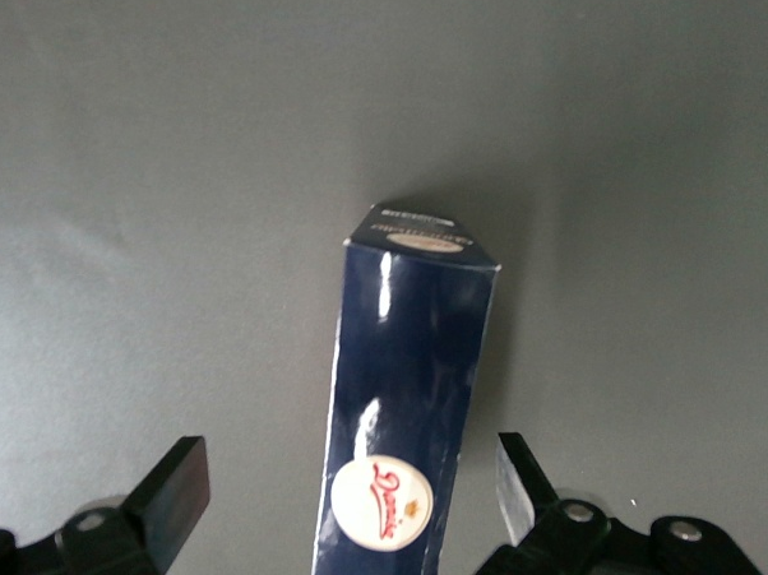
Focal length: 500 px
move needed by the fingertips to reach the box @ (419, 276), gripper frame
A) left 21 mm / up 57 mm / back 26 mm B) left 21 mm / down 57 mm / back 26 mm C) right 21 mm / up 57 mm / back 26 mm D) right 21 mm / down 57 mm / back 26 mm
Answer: C
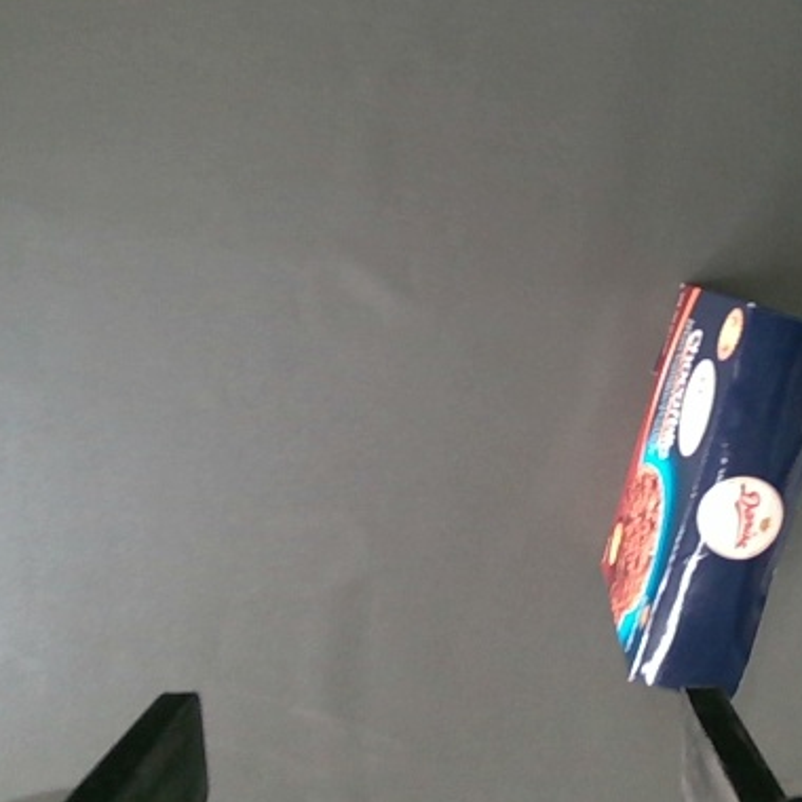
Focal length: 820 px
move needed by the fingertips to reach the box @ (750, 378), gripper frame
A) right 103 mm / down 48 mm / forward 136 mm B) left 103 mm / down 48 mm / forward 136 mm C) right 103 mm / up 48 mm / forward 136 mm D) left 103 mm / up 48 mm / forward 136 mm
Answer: C
